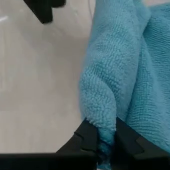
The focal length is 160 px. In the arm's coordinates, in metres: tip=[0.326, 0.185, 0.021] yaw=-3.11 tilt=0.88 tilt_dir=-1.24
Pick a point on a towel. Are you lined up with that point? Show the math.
Towel: at (168, 75)
Where the gripper would land, going straight down: (104, 118)
Error right in the picture ~ 0.051 m
Error up in the picture ~ 0.046 m
Picture right, in the arm's axes = (cos(yaw), sin(yaw)) = (cos(-3.11), sin(-3.11)) = (-1.000, -0.032)
Picture up, in the arm's axes = (-sin(yaw), cos(yaw)) = (0.032, -1.000)
Move = error right * picture right + error up * picture up = 0.051 * (-1.000, -0.032) + 0.046 * (0.032, -1.000) = (-0.050, -0.048) m
Goal = tip + move = (0.326, 0.185) + (-0.050, -0.048) = (0.276, 0.137) m
Distance to move = sqrt((-0.050)**2 + (-0.048)**2) = 0.069 m
Lined up (within 0.02 m)? 0.069 >= 0.02, so no
